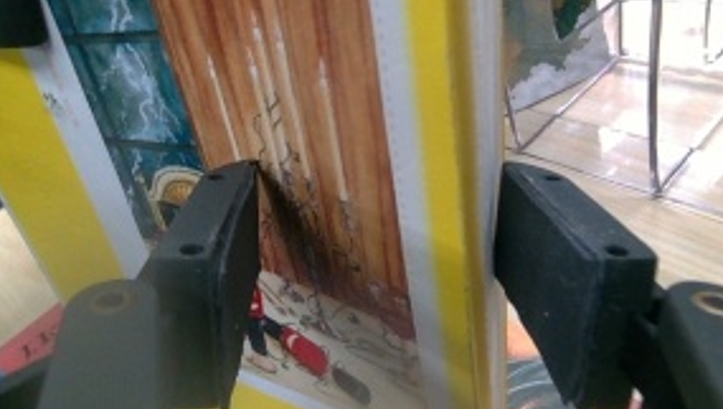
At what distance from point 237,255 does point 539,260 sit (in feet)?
0.146

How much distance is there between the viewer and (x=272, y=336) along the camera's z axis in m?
0.133

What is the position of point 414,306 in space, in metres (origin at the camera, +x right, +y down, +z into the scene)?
(0.009, 0.017, 0.093)

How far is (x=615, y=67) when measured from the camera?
14.80 inches

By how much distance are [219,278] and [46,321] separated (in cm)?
22.6

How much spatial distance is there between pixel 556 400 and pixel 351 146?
121 millimetres

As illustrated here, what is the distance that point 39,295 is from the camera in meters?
0.359

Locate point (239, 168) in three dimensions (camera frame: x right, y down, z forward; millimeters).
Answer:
(-20, -6, 90)

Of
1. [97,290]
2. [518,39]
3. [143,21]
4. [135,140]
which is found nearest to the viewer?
[97,290]

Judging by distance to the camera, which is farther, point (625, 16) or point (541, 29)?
point (625, 16)

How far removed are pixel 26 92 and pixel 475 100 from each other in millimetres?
103

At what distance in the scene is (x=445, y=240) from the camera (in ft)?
0.270

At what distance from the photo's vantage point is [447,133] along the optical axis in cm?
7.3

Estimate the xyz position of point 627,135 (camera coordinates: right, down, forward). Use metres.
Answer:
(0.153, -0.040, 0.323)

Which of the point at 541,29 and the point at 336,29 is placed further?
the point at 541,29

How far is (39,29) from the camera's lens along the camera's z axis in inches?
3.67

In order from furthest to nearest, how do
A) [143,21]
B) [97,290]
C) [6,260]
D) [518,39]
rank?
[6,260] → [518,39] → [143,21] → [97,290]

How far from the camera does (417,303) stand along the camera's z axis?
0.302 feet

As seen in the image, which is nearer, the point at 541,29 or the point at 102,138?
the point at 102,138

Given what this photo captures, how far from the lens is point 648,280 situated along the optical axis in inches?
2.89

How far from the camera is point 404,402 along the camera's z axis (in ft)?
0.369

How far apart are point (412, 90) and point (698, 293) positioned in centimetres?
4.3

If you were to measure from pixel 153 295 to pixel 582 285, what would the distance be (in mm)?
54
